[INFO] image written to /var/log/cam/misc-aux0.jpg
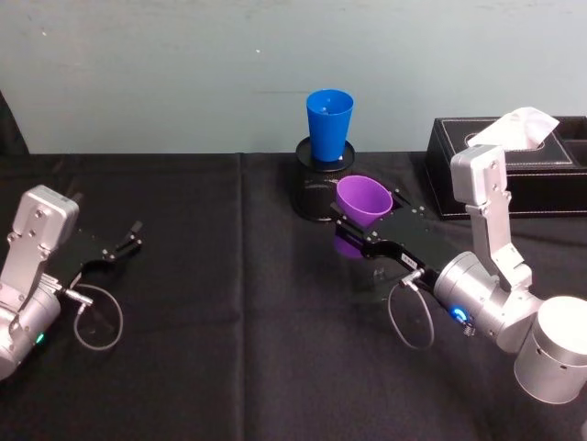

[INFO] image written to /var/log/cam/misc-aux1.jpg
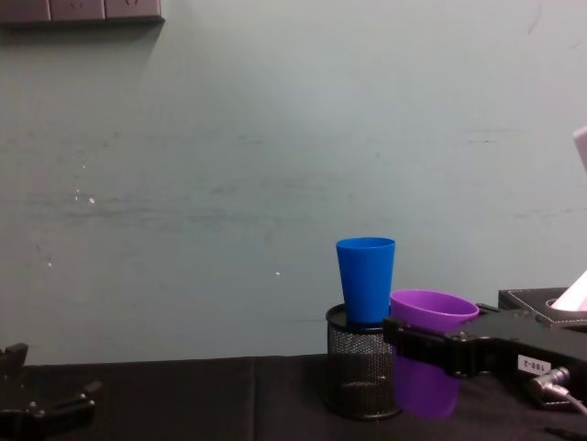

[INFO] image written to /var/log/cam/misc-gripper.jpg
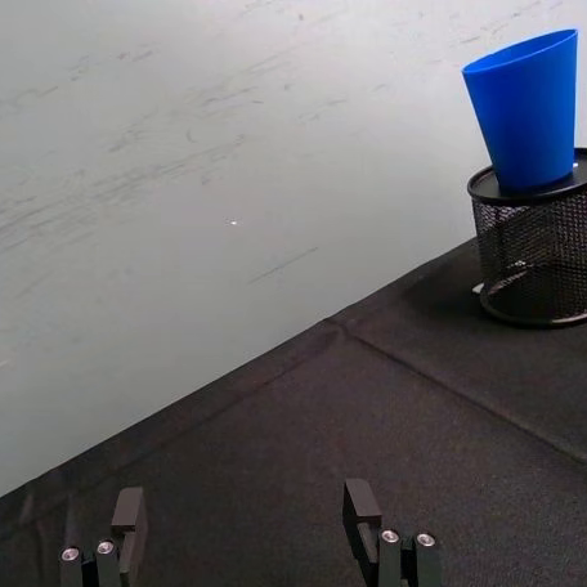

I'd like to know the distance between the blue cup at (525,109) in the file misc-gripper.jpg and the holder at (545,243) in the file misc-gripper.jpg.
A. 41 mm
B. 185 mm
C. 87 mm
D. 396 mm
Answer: C
